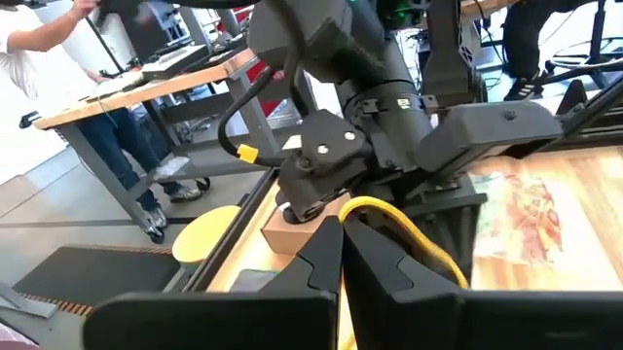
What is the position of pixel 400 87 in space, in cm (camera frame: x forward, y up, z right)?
(21.2, 6.1, 5.8)

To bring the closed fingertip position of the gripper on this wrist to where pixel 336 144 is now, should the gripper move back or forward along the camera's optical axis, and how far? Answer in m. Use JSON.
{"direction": "forward", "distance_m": 0.072}

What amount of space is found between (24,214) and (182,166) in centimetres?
281.2

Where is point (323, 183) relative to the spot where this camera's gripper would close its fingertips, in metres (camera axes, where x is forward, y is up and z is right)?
(0.076, 0.016, -0.004)

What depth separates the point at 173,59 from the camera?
1237 millimetres

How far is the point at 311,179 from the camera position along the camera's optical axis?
184mm

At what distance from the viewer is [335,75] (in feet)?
0.663

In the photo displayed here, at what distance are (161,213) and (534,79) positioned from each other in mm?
2807

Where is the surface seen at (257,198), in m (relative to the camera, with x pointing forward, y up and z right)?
(0.628, -0.042, -0.112)

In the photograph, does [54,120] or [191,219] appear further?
[191,219]

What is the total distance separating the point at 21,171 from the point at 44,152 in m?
0.329

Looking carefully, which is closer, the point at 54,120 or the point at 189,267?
the point at 189,267

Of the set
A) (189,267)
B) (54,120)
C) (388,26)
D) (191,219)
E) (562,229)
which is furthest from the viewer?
(191,219)

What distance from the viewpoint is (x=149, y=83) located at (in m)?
1.274

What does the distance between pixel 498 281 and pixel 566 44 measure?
114.43 inches

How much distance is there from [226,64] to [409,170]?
1061 millimetres

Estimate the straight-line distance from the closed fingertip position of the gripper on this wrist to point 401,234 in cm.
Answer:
8.5

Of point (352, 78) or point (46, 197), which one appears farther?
point (46, 197)

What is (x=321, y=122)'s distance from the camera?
18.7 centimetres

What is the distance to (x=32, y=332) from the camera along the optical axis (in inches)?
71.69

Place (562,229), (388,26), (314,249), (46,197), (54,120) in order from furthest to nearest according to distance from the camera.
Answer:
(46,197), (54,120), (562,229), (388,26), (314,249)

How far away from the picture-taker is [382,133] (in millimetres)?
199

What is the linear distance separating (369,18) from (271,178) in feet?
1.698

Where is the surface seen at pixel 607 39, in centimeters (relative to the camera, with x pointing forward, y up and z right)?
(219.6, 97.2, 206.5)

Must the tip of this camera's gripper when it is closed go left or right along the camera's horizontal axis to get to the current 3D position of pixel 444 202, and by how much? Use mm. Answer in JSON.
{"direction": "right", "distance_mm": 65}

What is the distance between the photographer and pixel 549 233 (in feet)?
1.194

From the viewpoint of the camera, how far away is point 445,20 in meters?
0.440
